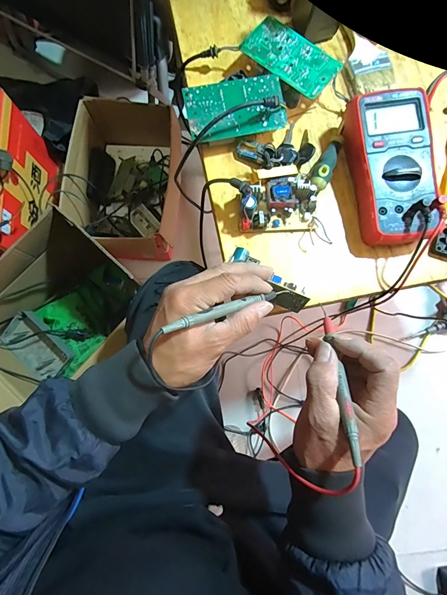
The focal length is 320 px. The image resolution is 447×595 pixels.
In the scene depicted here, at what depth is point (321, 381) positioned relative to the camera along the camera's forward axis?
0.26 meters

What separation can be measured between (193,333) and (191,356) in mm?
20

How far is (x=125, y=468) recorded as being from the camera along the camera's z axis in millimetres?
408

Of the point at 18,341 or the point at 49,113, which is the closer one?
the point at 18,341

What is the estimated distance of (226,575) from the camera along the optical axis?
335 millimetres

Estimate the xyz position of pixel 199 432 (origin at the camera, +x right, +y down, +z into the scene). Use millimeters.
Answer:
(-32, 183, 432)

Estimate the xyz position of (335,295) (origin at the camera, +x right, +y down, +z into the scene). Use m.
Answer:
(0.138, -0.002, 0.392)

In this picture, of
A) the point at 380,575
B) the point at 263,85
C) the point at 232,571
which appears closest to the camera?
the point at 380,575

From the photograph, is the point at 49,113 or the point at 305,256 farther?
the point at 49,113

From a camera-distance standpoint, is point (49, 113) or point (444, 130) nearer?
point (444, 130)

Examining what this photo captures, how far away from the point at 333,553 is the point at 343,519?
0.086 ft

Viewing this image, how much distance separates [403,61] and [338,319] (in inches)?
24.94

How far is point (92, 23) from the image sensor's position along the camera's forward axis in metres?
1.04

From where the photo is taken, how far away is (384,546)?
0.28 metres

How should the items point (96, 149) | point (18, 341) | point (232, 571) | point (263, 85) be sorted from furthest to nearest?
point (96, 149), point (18, 341), point (263, 85), point (232, 571)

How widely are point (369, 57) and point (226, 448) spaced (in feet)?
1.90

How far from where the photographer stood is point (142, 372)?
0.28m

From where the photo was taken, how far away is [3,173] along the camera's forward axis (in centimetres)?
71.7

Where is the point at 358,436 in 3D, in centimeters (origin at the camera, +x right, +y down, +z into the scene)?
(10.6, 11.0, 25.1)

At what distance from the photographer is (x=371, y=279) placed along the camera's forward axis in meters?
0.40

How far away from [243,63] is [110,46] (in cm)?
96.9

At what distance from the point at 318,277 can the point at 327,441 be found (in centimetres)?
20.0

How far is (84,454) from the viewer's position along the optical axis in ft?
0.85
